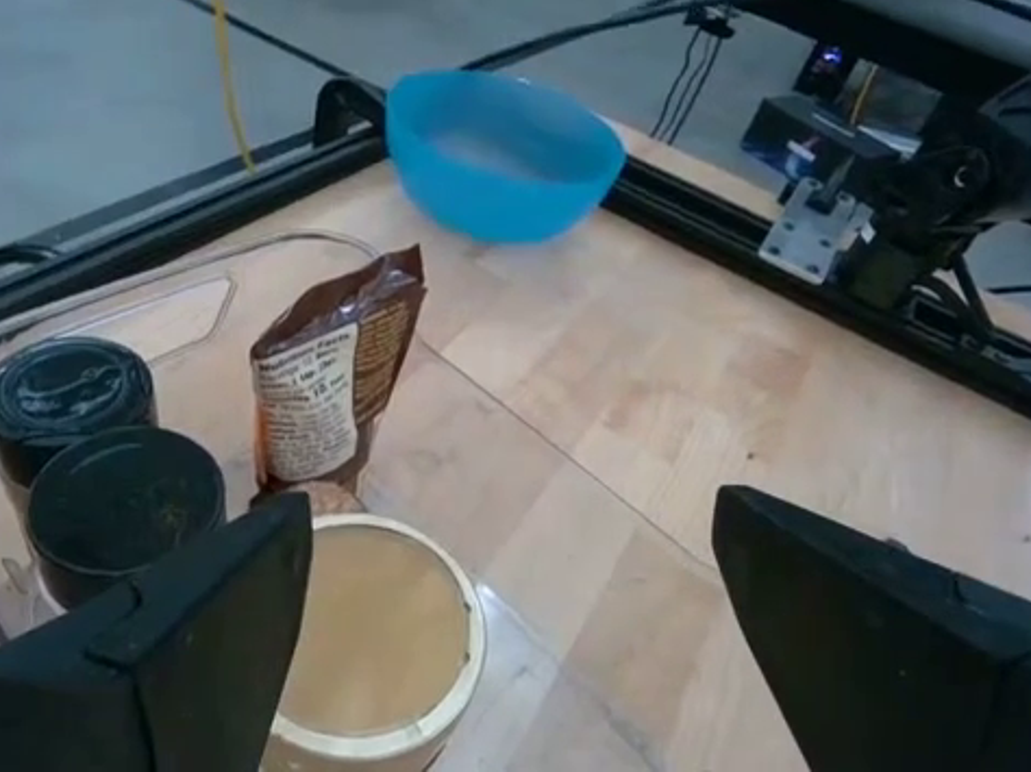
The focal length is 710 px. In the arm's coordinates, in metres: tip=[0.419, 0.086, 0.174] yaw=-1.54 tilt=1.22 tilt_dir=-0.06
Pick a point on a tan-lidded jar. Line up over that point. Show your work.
Tan-lidded jar: pixel (375, 633)
Going straight down, the gripper lands at: (424, 687)
Gap right in the picture ~ -0.012 m
Gap up in the picture ~ 0.010 m
Picture right, in the arm's axes = (cos(yaw), sin(yaw)) = (cos(-1.54), sin(-1.54)) = (0.031, -1.000)
Picture up, in the arm's axes = (-sin(yaw), cos(yaw)) = (1.000, 0.031)
Move = gap right * picture right + gap up * picture up = -0.012 * (0.031, -1.000) + 0.010 * (1.000, 0.031) = (0.010, 0.012) m
Target = tip + move = (0.419, 0.086) + (0.010, 0.012) = (0.429, 0.098) m
Length of the move = sqrt(0.010**2 + 0.012**2) = 0.016 m
Lined up before moving (within 0.02 m)? 0.016 < 0.02, so yes
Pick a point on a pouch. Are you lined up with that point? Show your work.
Pouch: pixel (333, 381)
Going straight down, the gripper lands at: (424, 687)
Gap right in the picture ~ -0.031 m
Gap up in the picture ~ 0.114 m
Picture right, in the arm's axes = (cos(yaw), sin(yaw)) = (cos(-1.54), sin(-1.54)) = (0.031, -1.000)
Picture up, in the arm's axes = (-sin(yaw), cos(yaw)) = (1.000, 0.031)
Move = gap right * picture right + gap up * picture up = -0.031 * (0.031, -1.000) + 0.114 * (1.000, 0.031) = (0.113, 0.035) m
Target = tip + move = (0.419, 0.086) + (0.113, 0.035) = (0.532, 0.121) m
Length of the move = sqrt(0.113**2 + 0.035**2) = 0.118 m
Lined up (within 0.02 m)? 0.118 >= 0.02, so no
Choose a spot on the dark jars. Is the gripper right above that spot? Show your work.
Dark jars: pixel (101, 451)
Going straight down, the gripper lands at: (424, 687)
Gap right in the picture ~ -0.082 m
Gap up in the picture ~ 0.048 m
Picture right, in the arm's axes = (cos(yaw), sin(yaw)) = (cos(-1.54), sin(-1.54)) = (0.031, -1.000)
Picture up, in the arm's axes = (-sin(yaw), cos(yaw)) = (1.000, 0.031)
Move = gap right * picture right + gap up * picture up = -0.082 * (0.031, -1.000) + 0.048 * (1.000, 0.031) = (0.045, 0.083) m
Target = tip + move = (0.419, 0.086) + (0.045, 0.083) = (0.464, 0.169) m
Length of the move = sqrt(0.045**2 + 0.083**2) = 0.094 m
Lined up (within 0.02 m)? 0.094 >= 0.02, so no
